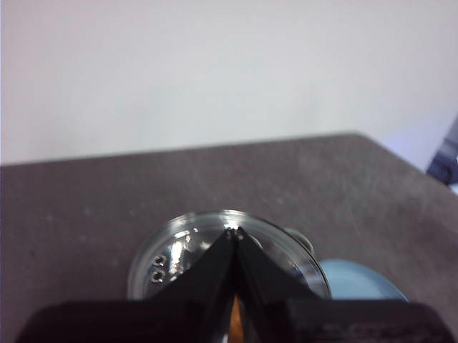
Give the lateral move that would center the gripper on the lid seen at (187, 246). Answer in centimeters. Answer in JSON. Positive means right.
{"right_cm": -6.5}
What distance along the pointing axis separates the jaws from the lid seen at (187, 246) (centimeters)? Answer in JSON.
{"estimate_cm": 26.6}
